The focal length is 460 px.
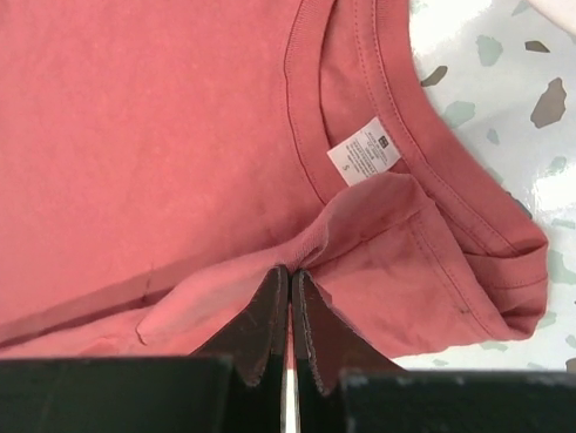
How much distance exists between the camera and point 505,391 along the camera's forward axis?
3.2cm

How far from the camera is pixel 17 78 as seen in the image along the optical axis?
32.1cm

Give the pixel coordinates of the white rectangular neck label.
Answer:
[365, 150]

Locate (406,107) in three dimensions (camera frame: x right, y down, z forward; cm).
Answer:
(5.9, -5.4, 23.0)

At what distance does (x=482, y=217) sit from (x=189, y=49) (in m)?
0.18

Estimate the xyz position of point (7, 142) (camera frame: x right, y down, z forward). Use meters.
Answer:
(-0.210, -0.055, 0.347)

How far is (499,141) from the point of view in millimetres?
223

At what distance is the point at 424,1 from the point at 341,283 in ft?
0.47

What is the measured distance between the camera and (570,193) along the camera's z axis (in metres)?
0.22

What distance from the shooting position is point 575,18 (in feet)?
0.41

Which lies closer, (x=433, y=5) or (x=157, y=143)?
(x=433, y=5)

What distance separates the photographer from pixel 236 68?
257mm

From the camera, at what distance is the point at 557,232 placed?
0.23 meters

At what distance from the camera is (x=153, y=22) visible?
267 millimetres

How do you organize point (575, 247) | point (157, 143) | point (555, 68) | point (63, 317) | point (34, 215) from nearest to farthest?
1. point (555, 68)
2. point (575, 247)
3. point (157, 143)
4. point (34, 215)
5. point (63, 317)

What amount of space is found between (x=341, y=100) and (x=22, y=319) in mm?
356

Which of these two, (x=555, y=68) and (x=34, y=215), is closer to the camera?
(x=555, y=68)

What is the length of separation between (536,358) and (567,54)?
0.528 ft
